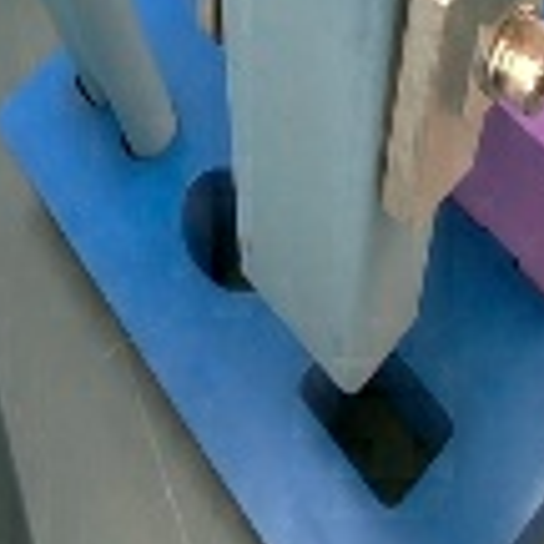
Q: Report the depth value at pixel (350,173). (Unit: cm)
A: That's 14.5 centimeters.
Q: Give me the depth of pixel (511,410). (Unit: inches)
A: Maybe 9.2 inches.
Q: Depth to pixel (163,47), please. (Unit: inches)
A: That's 12.6 inches.
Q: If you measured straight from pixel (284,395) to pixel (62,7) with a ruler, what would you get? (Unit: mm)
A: Around 123 millimeters, point to point.
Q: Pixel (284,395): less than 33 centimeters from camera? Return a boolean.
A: True
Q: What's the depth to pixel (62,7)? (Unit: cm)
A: It's about 26.5 centimeters away.
